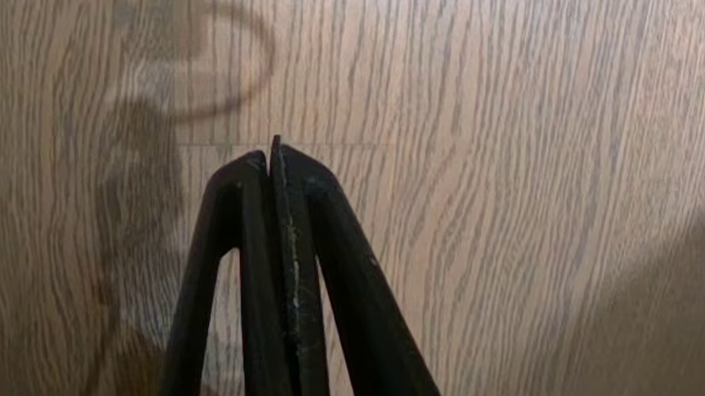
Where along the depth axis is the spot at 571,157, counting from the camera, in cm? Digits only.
50.7
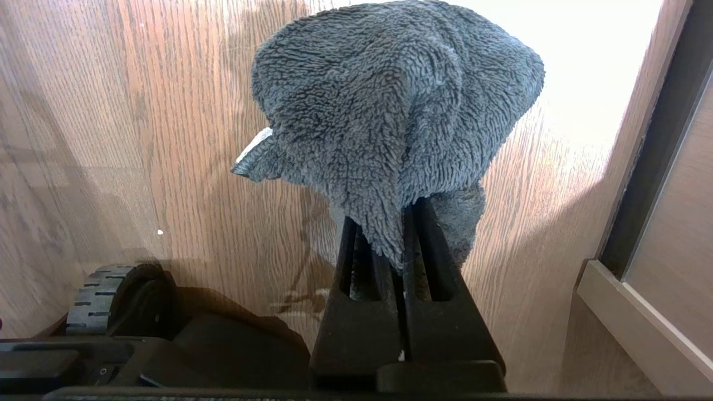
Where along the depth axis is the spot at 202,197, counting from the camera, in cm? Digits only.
48.4
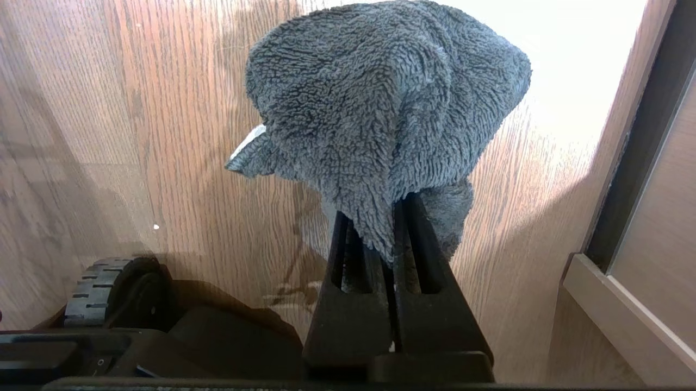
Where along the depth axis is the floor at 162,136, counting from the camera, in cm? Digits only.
45.3
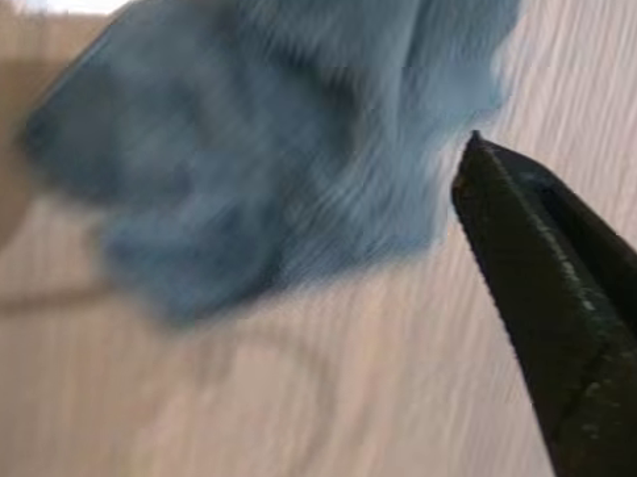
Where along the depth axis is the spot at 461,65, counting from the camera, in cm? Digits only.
28.0
